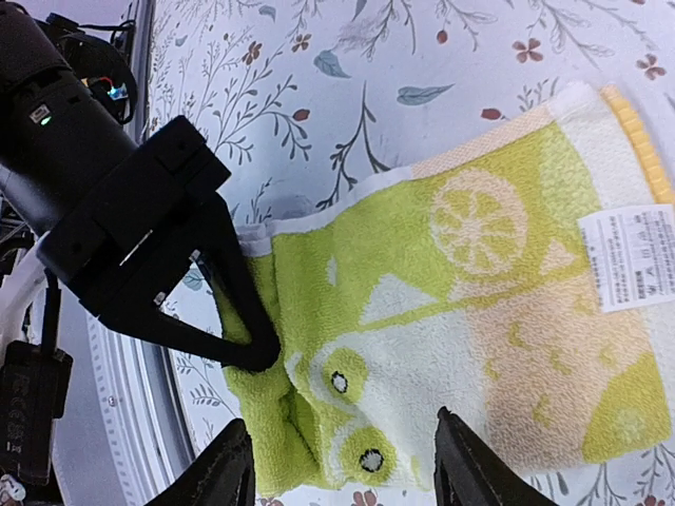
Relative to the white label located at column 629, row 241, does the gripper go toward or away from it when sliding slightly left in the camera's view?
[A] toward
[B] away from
[B] away from
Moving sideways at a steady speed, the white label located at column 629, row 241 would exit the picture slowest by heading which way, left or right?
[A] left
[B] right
[A] left
